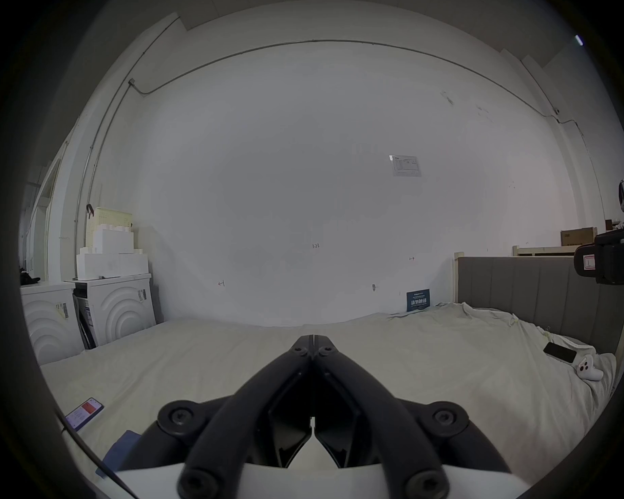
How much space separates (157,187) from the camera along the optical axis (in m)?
1.23

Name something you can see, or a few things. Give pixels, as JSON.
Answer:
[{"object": "phone", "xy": [559, 351]}]

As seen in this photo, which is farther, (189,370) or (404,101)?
(404,101)

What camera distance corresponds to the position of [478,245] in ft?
3.65

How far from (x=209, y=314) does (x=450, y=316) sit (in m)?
1.49

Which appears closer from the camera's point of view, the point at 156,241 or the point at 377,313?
the point at 377,313

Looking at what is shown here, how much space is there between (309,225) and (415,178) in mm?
803

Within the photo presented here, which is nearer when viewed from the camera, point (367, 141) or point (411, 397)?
point (411, 397)

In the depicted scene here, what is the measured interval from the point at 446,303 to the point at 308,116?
159.9 centimetres

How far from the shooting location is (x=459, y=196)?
3.711ft

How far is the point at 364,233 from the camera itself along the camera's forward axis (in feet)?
3.77

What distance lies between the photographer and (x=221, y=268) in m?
1.18

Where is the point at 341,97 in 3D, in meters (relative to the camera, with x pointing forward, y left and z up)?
(1.184, -0.227, 1.182)

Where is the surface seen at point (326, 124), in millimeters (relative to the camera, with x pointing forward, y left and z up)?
(1182, -102, 892)

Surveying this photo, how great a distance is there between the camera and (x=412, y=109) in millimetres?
1162

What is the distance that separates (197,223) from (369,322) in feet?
4.24

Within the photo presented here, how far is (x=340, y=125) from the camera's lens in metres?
1.18

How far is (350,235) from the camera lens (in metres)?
1.15
